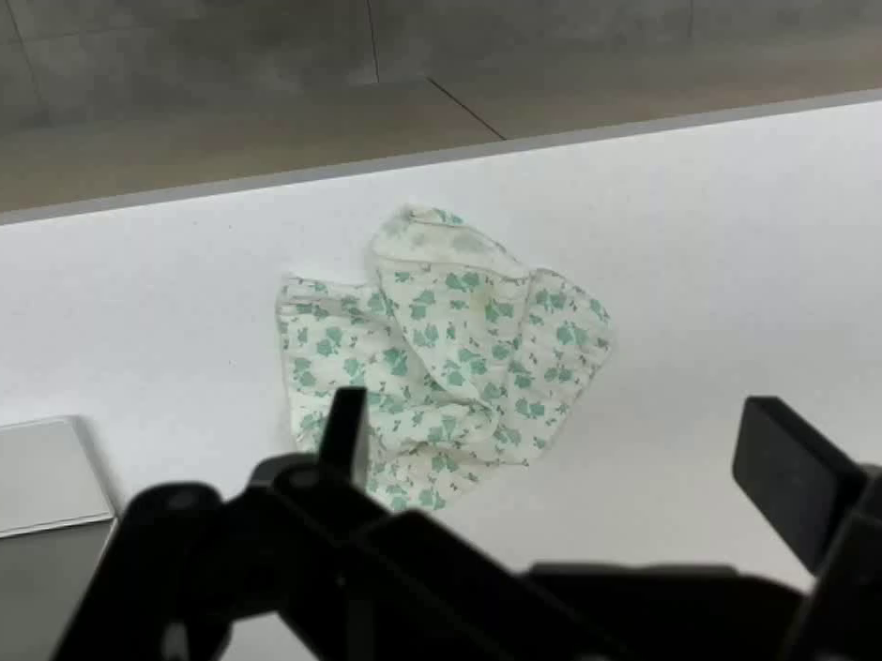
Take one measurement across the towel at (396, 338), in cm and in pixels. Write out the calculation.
Physical span ≈ 26.3 cm
Opposite edges: (296, 273), (553, 441)
Span in pixels = sqrt((553 - 296)^2 + (441 - 273)^2) = 307 px
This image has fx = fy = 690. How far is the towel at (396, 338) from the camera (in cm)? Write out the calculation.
Distance from the camera = focal length * physical span / span in pixels = 690 * 26.3 / 307 = 59.1 cm
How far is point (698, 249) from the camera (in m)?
0.547
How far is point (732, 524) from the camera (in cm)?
68.9
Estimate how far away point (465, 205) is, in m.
0.507
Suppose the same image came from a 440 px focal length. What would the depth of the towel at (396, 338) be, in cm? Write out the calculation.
Distance from the camera = focal length * physical span / span in pixels = 440 * 26.3 / 307 = 37.7 cm
